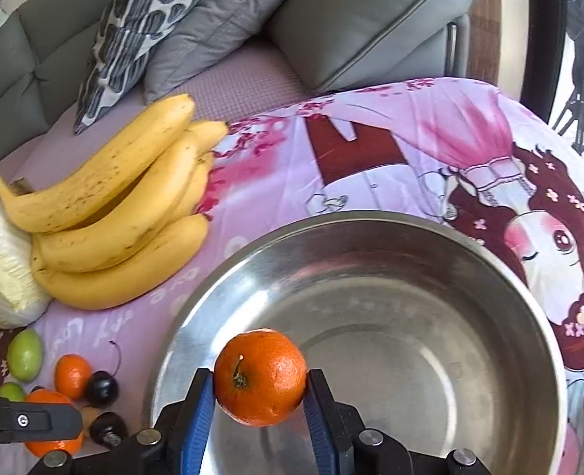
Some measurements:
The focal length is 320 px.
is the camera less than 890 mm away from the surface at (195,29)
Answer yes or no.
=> Yes
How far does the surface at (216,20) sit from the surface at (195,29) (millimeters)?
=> About 34 mm
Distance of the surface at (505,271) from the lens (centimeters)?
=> About 14.9 cm
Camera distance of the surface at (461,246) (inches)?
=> About 6.5 in
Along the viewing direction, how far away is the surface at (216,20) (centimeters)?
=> About 38.1 cm
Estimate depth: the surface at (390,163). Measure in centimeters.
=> About 25.8 cm
